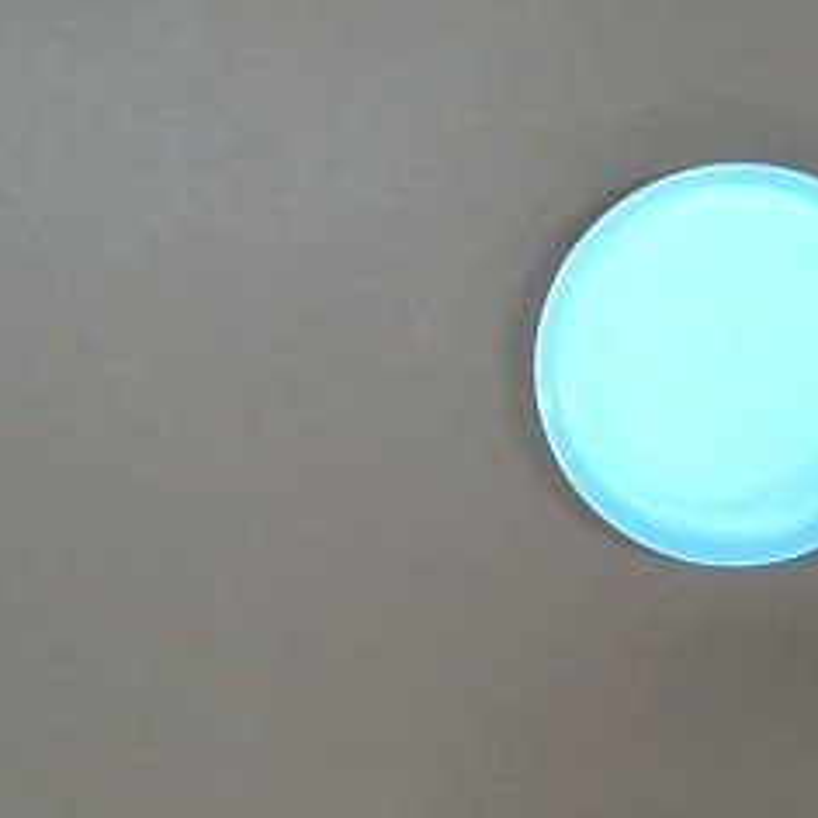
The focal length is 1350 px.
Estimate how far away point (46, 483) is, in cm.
65.2
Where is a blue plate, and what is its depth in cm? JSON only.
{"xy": [736, 358], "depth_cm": 62.8}
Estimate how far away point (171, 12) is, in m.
0.62
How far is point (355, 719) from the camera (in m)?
0.66
